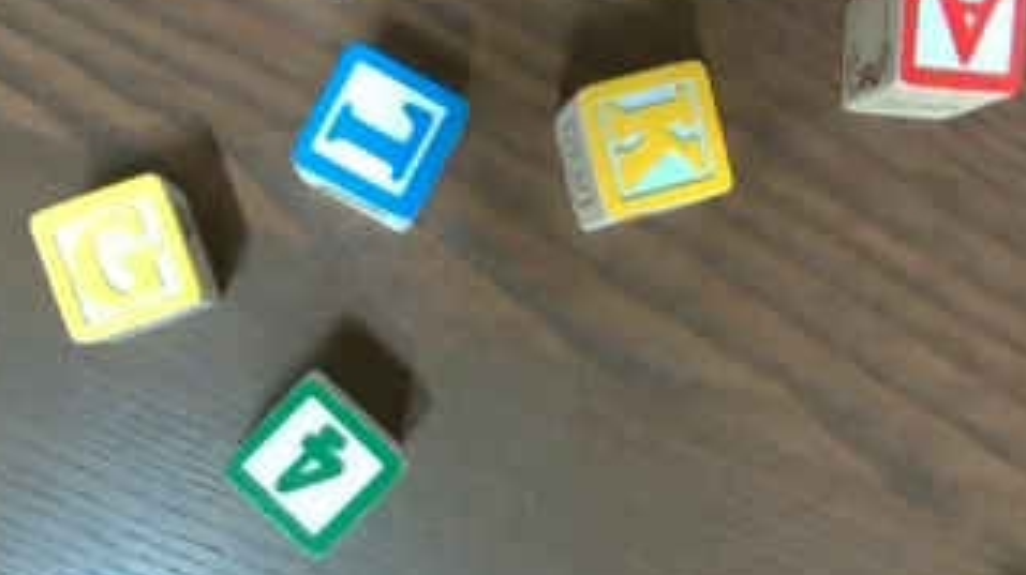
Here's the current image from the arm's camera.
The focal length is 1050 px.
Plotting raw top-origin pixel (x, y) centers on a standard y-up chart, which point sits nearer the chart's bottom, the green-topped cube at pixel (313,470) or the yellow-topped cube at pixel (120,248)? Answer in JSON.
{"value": "the yellow-topped cube"}
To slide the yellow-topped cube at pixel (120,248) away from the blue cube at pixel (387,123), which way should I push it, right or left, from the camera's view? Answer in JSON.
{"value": "left"}
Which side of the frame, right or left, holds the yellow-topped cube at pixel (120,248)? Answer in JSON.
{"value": "left"}
